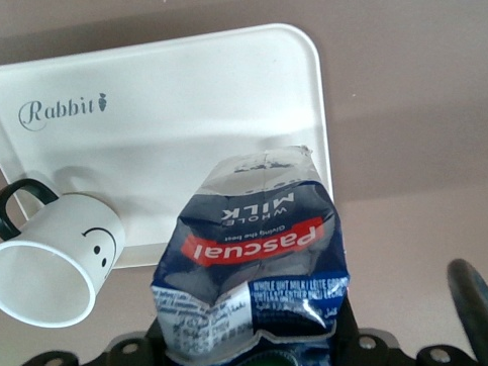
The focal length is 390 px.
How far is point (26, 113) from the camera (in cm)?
35.3
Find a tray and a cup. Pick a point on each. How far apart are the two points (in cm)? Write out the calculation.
Tray: pixel (127, 126), depth ≈ 35.8 cm
Cup: pixel (44, 275), depth ≈ 37.0 cm
Gap across the image ≈ 16.4 cm
Depth gap = 37.0 − 35.8 = 1.2 cm
Total distance = √(gap across the image² + depth gap²) = √(16.4² + 1.2²) = 16.4 cm
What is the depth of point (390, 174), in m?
0.379
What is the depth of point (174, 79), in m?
0.338
